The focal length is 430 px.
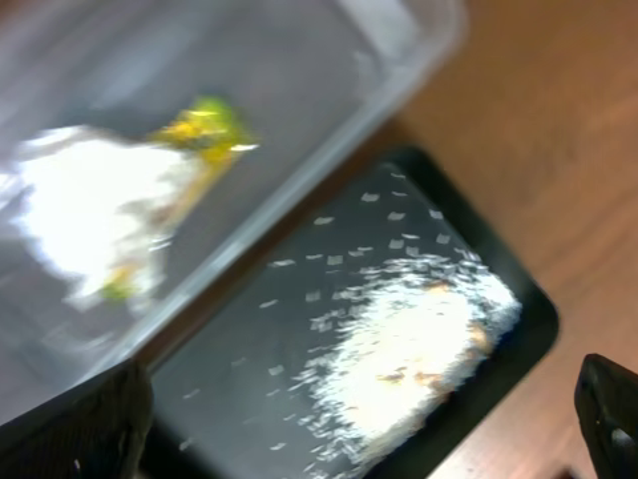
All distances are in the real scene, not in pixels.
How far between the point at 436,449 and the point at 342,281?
140 millimetres

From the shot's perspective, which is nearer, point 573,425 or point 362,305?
point 362,305

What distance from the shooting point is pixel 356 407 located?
321mm

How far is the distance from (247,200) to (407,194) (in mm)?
115

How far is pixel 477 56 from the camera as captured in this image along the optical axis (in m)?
0.315

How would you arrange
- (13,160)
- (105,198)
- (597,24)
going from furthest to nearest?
(597,24) → (13,160) → (105,198)

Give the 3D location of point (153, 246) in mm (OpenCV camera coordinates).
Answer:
(-101, 4, 275)

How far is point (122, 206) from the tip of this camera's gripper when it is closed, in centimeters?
21.4

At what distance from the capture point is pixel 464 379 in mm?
326

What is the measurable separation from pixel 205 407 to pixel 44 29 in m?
0.270

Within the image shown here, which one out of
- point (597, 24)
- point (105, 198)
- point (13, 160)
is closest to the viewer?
point (105, 198)

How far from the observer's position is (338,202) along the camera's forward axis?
31.1cm

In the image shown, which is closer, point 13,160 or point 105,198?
point 105,198

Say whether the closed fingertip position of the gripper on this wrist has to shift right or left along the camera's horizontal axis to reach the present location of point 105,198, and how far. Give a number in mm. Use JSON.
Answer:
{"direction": "left", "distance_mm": 130}

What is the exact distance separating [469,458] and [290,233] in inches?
9.20

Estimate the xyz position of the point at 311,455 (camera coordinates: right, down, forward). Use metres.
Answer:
(-0.005, 0.161, 0.322)

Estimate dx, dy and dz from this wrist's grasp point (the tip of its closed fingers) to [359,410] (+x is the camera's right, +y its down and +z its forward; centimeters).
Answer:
(2.3, 9.3, 22.7)

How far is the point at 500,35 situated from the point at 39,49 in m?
0.318

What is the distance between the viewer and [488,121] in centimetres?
32.0

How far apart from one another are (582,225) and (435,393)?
0.182 meters

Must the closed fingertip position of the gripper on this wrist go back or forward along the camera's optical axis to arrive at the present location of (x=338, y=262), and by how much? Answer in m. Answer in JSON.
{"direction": "forward", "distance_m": 0.219}

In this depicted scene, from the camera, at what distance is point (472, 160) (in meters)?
0.321

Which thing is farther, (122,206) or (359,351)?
(359,351)

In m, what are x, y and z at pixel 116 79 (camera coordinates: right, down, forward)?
(-0.131, -0.105, 0.291)

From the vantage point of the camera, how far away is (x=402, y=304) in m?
0.320

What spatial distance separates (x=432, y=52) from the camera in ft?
1.019

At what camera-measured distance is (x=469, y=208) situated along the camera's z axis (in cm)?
28.9
